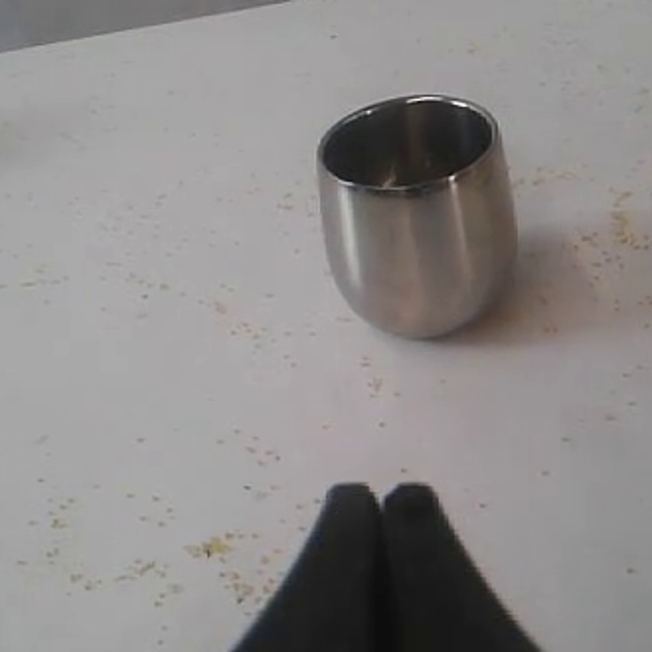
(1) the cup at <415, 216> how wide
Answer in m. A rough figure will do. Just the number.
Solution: 0.07
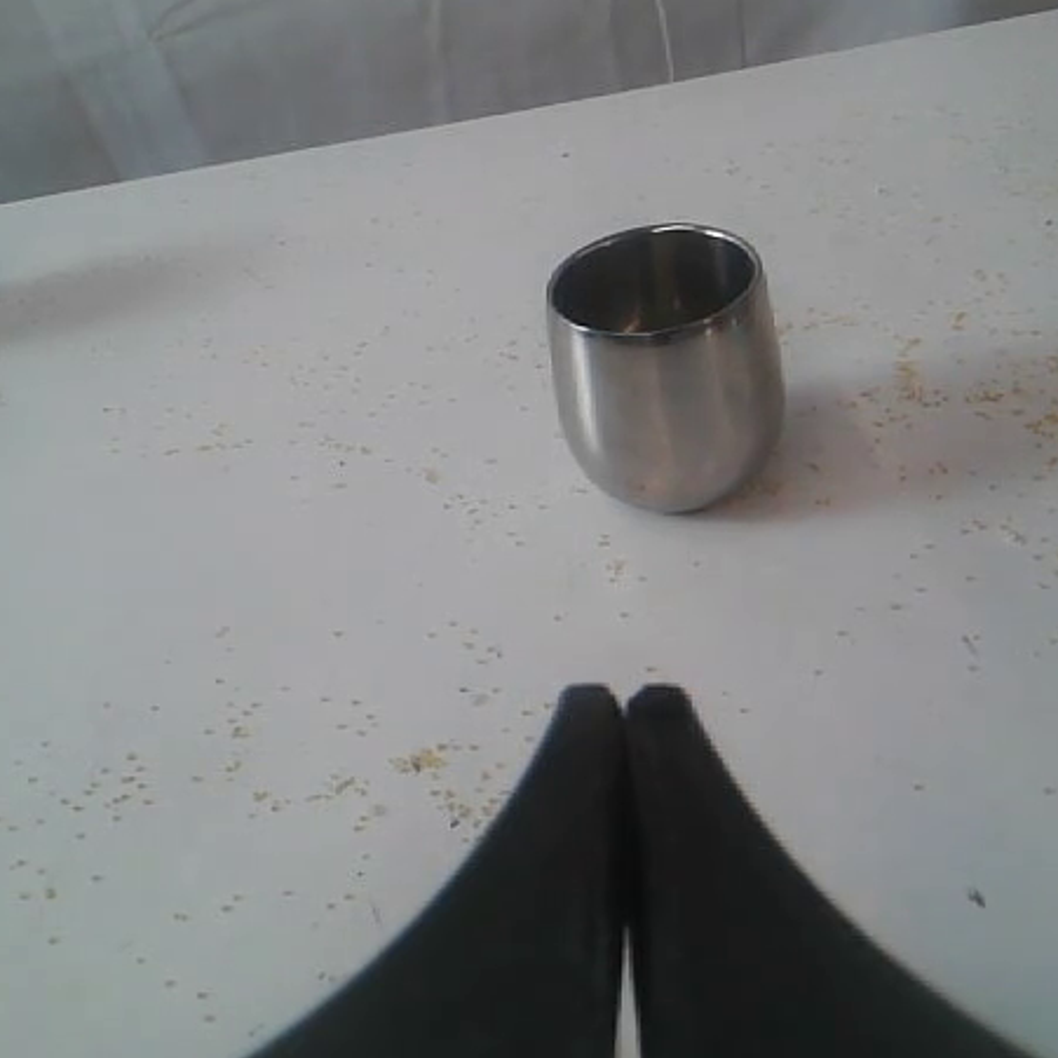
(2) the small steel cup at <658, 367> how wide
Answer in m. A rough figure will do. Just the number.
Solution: 0.07
